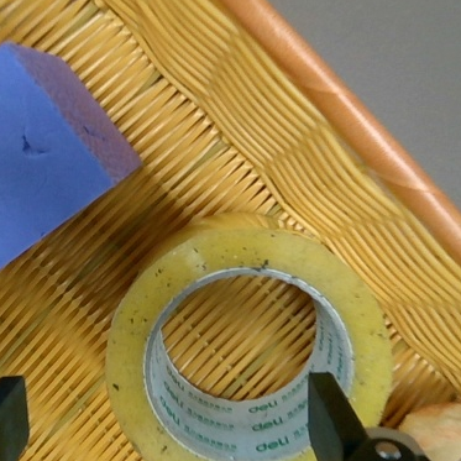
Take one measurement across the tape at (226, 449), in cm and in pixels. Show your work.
Actual size ≈ 11.1 cm
Edges: (145, 459), (342, 262)
Size in the image = √((342 − 145)² + (459 − 262)²) = 279 px
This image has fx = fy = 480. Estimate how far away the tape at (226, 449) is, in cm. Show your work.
Depth = focal length × actual size ÷ size in the image = 480 × 11.1 ÷ 279 = 19.1 cm
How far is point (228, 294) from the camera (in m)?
0.23
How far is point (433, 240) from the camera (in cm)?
17.0
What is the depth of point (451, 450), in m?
0.20
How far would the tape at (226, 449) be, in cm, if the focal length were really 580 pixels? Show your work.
Depth = focal length × actual size ÷ size in the image = 580 × 11.1 ÷ 279 = 23.1 cm
